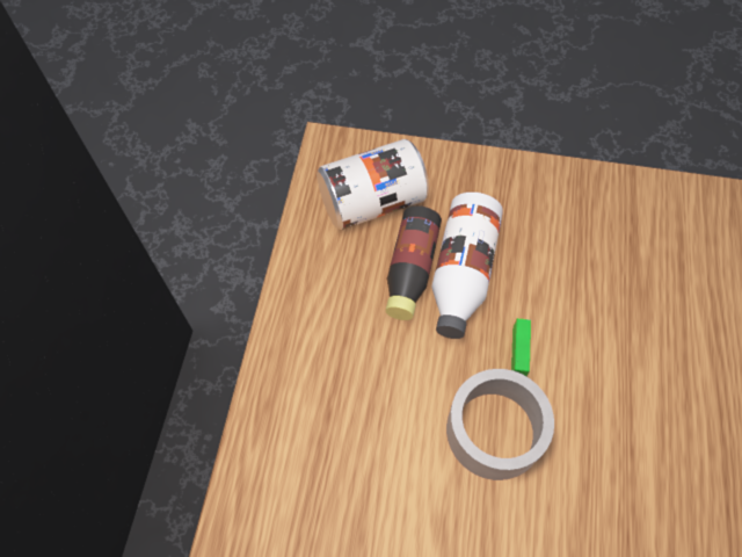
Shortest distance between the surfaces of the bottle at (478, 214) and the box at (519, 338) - 38 millimetres
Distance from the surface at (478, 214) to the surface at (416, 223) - 67 millimetres
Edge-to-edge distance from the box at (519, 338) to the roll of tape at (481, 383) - 12 millimetres
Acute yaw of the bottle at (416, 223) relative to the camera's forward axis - 14°
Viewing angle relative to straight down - 28°
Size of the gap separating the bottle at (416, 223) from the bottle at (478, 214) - 6 millimetres
